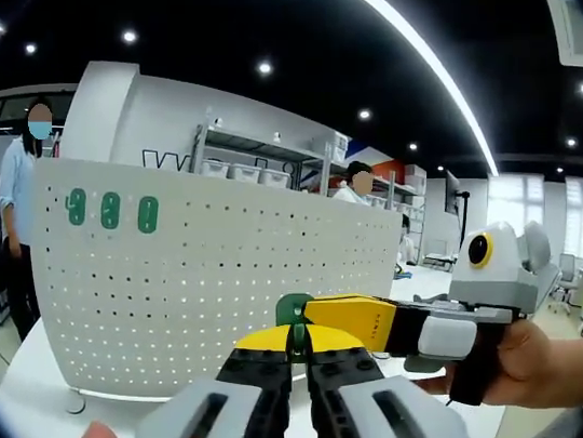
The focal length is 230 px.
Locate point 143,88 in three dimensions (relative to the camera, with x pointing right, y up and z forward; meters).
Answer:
(-1.806, 1.576, 1.992)

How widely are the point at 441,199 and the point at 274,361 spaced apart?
5932 mm

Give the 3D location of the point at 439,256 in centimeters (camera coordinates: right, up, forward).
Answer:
(137.0, -35.1, 176.9)

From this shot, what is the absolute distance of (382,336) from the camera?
0.322 feet

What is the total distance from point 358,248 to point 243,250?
0.236 meters

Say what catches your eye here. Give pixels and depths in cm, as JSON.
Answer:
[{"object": "green hook", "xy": [293, 310], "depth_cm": 12.6}, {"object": "white pegboard", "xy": [267, 278], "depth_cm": 33.5}]

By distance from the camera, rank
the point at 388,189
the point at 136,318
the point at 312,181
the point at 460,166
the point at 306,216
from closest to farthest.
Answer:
the point at 136,318 < the point at 306,216 < the point at 312,181 < the point at 388,189 < the point at 460,166

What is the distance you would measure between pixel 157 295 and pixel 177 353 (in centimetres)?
9.9

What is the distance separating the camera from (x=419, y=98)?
8.683 feet

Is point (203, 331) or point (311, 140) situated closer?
point (203, 331)

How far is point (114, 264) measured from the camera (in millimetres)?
219

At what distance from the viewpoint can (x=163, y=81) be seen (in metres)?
2.121

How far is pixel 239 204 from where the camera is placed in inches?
11.89

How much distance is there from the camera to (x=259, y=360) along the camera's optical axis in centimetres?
7.0

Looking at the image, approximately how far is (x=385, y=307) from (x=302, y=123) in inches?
138.43

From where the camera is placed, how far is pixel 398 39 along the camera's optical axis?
166.1 cm

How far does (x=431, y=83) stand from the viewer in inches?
87.77

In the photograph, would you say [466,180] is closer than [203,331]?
No
